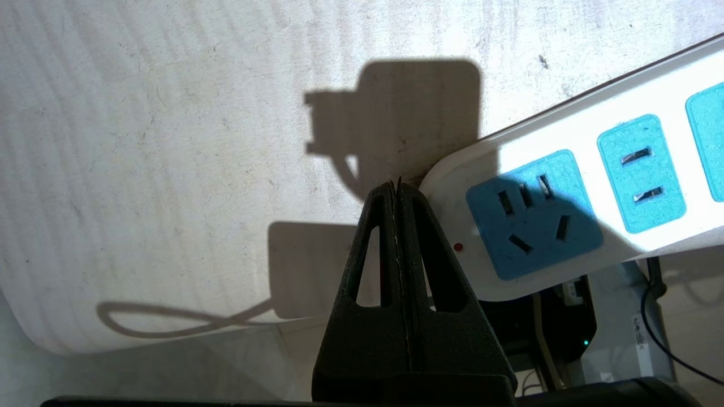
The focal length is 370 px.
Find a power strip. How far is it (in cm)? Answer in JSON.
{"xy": [594, 193], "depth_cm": 13.0}
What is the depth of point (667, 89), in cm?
11.9
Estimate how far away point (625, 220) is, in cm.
13.2
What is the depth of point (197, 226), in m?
0.153
